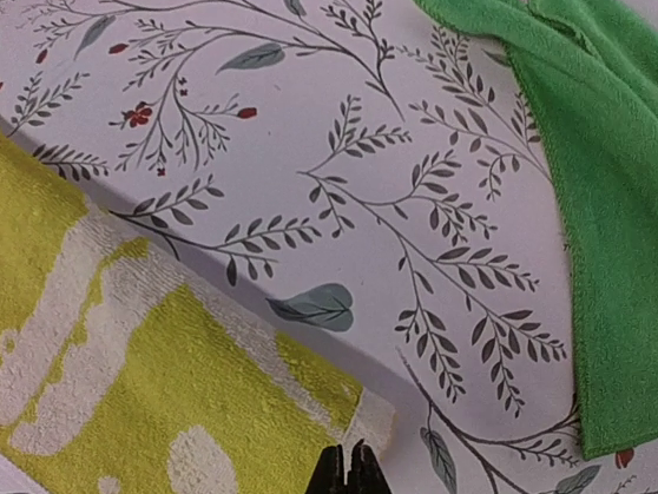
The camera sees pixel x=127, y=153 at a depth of 16 centimetres.
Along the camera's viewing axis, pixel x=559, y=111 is 18 centimetres out.
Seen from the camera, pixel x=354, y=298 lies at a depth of 15 centimetres.
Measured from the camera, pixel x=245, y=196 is 16 centimetres away.
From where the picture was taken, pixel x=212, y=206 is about 16 centimetres away.
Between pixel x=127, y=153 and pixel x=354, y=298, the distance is 11 centimetres.
